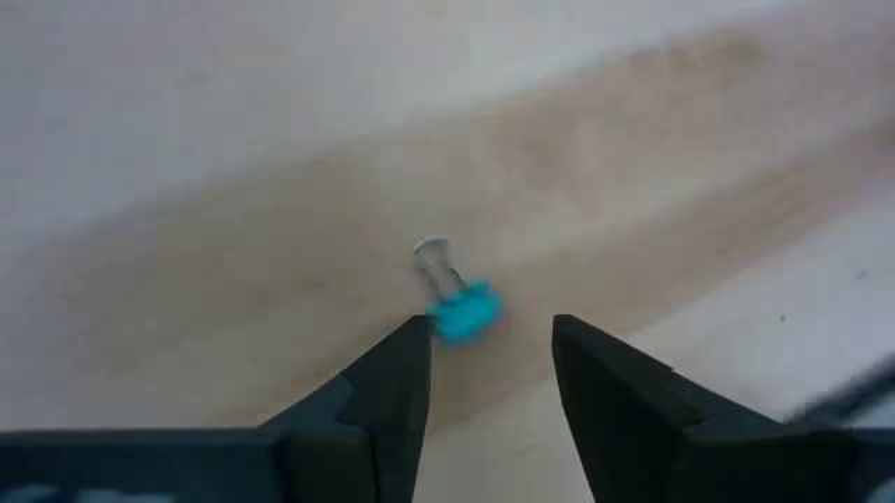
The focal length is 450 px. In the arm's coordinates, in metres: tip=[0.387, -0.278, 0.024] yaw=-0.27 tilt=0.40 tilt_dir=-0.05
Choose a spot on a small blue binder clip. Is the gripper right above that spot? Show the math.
Small blue binder clip: at (459, 310)
Going straight down, the gripper lands at: (485, 328)
Gap right in the picture: about -0.008 m
Gap up in the picture: about 0.007 m
Picture right, in the arm's axes = (cos(yaw), sin(yaw)) = (cos(-0.27), sin(-0.27)) = (0.964, -0.267)
Picture up, in the arm's axes = (-sin(yaw), cos(yaw)) = (0.267, 0.964)
Move = gap right * picture right + gap up * picture up = -0.008 * (0.964, -0.267) + 0.007 * (0.267, 0.964) = (-0.006, 0.009) m
Goal = tip + move = (0.387, -0.278) + (-0.006, 0.009) = (0.381, -0.269) m
Length of the move = sqrt((-0.006)^2 + 0.009^2) = 0.011 m
Lined up (within 0.02 m)? 0.011 < 0.02, so yes
